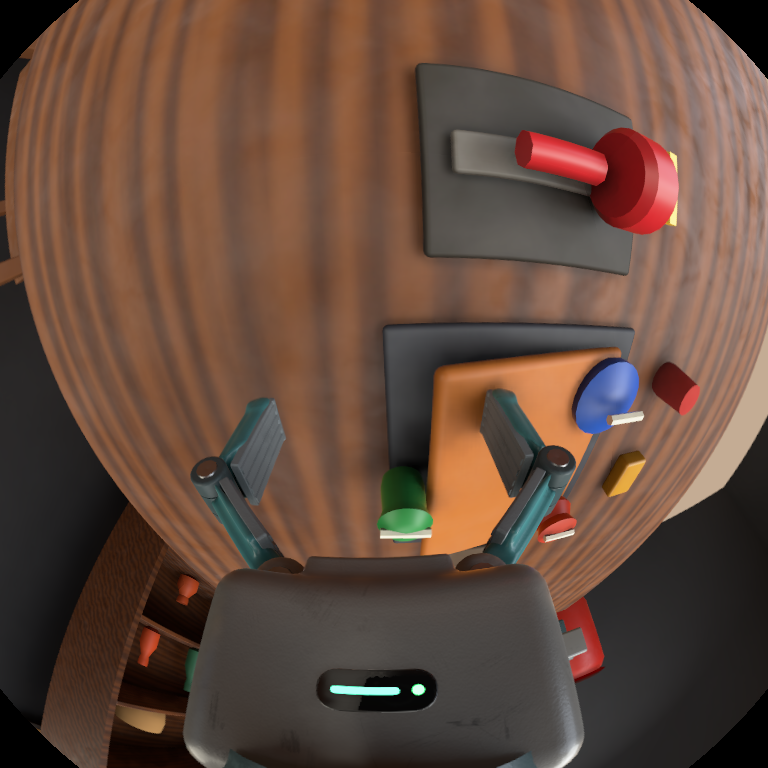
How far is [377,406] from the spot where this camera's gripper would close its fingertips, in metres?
0.03

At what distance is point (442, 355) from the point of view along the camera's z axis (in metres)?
0.14

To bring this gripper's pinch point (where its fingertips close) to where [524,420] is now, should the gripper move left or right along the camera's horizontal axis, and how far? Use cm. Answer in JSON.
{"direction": "right", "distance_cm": 5.7}

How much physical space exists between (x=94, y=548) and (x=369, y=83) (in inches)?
96.77

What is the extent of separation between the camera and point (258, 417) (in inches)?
4.56

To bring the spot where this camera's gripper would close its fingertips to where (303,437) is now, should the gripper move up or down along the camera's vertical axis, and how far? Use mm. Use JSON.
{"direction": "down", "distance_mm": 20}

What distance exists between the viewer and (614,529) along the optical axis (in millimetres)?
282

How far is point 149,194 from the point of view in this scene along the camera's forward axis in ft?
0.32

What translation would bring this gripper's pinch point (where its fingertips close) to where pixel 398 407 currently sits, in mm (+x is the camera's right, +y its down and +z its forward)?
(9, -1, 25)

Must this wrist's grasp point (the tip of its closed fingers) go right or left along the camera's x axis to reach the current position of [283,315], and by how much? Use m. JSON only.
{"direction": "left", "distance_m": 0.049}

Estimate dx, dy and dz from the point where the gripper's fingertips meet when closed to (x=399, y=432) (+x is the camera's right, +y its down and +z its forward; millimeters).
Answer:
(10, 14, 34)

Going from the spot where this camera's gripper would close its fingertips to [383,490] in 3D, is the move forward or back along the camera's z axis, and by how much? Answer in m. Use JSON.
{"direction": "forward", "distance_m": 0.032}

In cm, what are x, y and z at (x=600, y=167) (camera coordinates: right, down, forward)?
(8.2, -8.2, 6.9)

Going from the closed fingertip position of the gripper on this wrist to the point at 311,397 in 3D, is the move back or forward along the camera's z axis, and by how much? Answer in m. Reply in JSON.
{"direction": "forward", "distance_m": 0.028}

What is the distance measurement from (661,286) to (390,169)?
0.18m

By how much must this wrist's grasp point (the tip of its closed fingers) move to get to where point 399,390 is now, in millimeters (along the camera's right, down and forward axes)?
(10, -11, 20)

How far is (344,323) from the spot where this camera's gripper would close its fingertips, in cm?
4.8

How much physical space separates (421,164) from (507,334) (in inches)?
3.57

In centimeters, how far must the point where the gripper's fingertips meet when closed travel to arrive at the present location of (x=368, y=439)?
5.0

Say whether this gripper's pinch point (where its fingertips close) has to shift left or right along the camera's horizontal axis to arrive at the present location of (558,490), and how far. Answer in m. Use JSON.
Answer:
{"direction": "right", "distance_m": 0.062}
